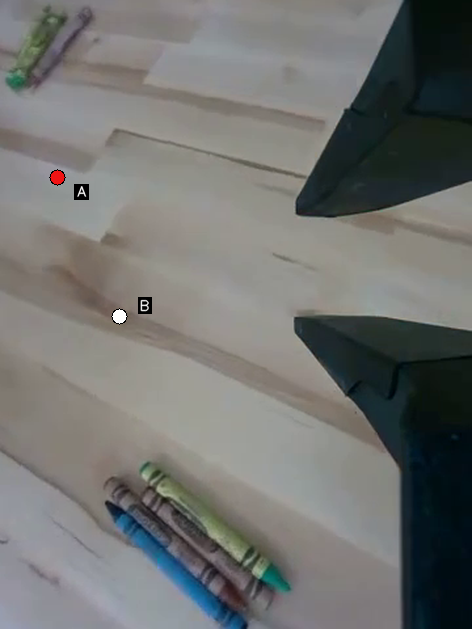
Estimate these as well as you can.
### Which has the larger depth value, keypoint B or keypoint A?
Keypoint A is farther.

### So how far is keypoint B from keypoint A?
5.3 inches or so.

